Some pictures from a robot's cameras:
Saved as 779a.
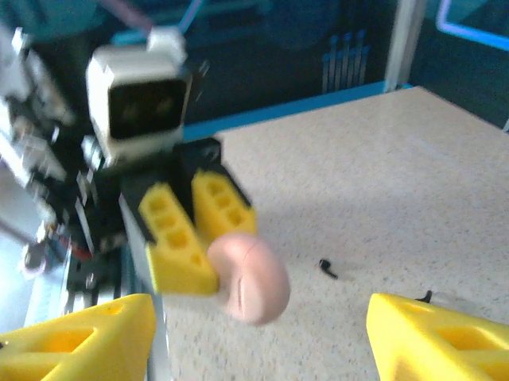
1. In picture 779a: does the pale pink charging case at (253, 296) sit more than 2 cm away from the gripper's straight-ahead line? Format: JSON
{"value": true}
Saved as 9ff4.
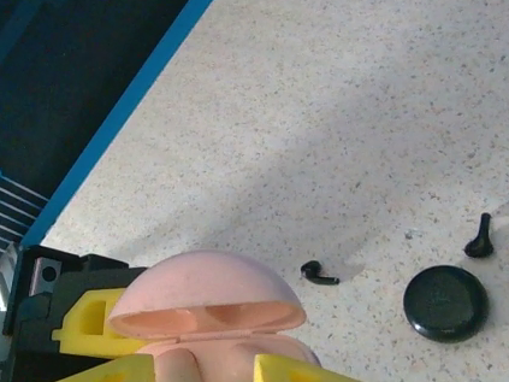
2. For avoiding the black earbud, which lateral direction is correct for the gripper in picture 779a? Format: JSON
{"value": "left"}
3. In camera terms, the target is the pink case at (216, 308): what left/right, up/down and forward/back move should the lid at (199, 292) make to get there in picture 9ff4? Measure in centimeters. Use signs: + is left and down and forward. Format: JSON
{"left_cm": -0.4, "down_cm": 0.4, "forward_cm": 0.4}
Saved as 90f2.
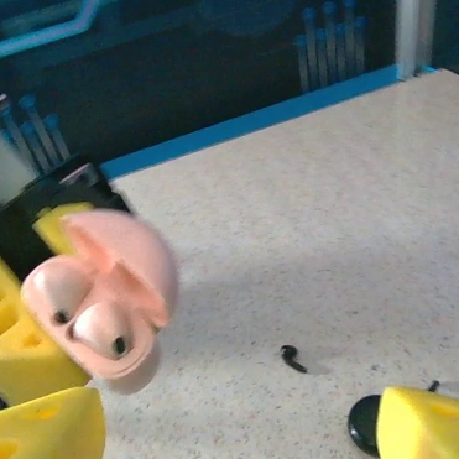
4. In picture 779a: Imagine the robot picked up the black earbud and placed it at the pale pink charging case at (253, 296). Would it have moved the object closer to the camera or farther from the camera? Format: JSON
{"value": "closer"}
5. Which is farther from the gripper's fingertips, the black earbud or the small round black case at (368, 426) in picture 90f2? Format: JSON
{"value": "black earbud"}
